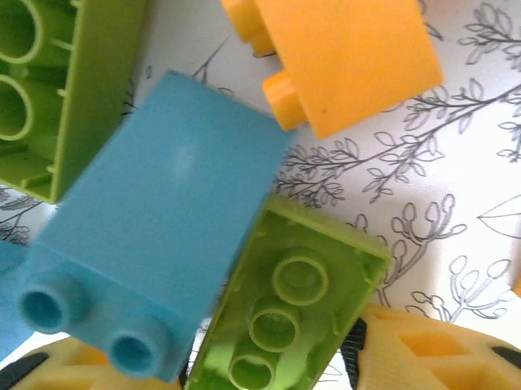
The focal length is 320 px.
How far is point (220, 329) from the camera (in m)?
0.087
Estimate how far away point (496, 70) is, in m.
0.069
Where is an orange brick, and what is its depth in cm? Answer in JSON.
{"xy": [350, 65], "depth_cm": 4.4}
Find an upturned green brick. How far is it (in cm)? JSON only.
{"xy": [294, 309], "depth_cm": 8.1}
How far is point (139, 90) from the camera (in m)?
0.081
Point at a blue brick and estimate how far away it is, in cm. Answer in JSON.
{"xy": [154, 243], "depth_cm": 5.3}
